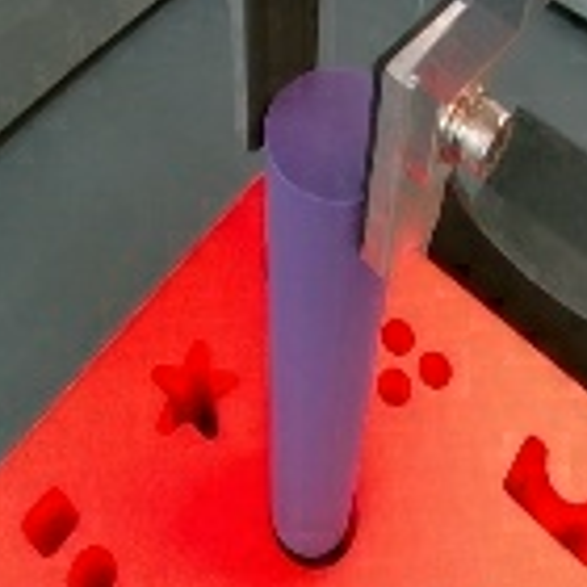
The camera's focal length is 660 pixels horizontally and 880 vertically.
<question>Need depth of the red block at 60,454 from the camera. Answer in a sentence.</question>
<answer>The photo places the red block at 60,454 at a depth of 267 millimeters.</answer>
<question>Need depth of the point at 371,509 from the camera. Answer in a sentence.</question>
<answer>The photo places the point at 371,509 at a depth of 263 millimeters.</answer>
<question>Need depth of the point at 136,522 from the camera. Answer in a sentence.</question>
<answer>The photo places the point at 136,522 at a depth of 257 millimeters.</answer>
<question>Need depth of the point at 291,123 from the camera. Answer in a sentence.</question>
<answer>The photo places the point at 291,123 at a depth of 154 millimeters.</answer>
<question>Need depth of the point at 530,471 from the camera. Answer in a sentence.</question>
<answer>The photo places the point at 530,471 at a depth of 286 millimeters.</answer>
